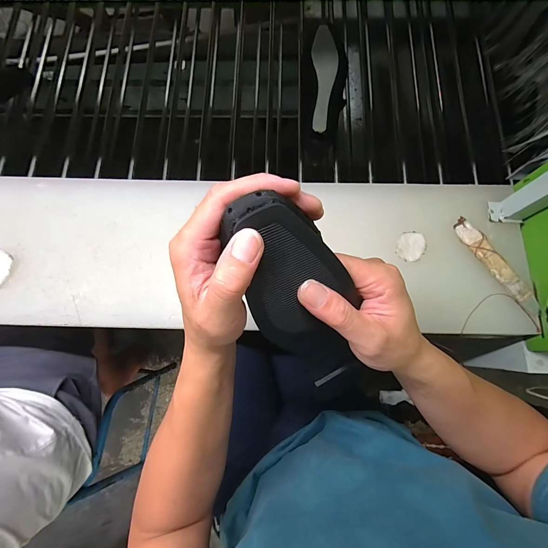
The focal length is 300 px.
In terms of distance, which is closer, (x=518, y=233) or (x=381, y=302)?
(x=381, y=302)

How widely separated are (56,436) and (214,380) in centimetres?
42.0

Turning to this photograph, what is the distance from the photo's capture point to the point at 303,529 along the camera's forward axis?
27.3cm

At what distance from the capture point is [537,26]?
0.454 m

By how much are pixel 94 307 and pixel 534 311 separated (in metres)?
0.637

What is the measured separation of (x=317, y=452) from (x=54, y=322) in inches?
16.30

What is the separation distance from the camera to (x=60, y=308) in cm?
43.7

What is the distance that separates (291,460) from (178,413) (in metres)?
0.204

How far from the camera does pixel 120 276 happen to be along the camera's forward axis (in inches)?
18.00

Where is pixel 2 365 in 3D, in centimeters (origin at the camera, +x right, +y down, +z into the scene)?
(-50.2, 16.9, 54.7)

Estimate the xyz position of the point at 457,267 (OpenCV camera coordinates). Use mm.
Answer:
(273, -9, 441)

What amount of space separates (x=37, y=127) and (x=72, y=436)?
0.617 m

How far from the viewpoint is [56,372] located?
0.553m

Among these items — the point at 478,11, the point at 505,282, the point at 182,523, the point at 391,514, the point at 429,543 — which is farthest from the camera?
the point at 478,11

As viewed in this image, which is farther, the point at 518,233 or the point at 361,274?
the point at 518,233

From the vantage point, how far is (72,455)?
0.514 metres

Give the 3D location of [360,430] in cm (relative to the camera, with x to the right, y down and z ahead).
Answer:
(11.8, 21.3, 40.2)

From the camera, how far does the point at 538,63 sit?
43.5cm

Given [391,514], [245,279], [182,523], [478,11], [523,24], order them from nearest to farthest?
[245,279] → [391,514] → [182,523] → [523,24] → [478,11]

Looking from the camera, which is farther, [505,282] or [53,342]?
[53,342]

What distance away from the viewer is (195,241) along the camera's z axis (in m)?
0.198

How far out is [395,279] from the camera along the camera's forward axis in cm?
23.1

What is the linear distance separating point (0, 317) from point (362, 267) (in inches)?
20.74
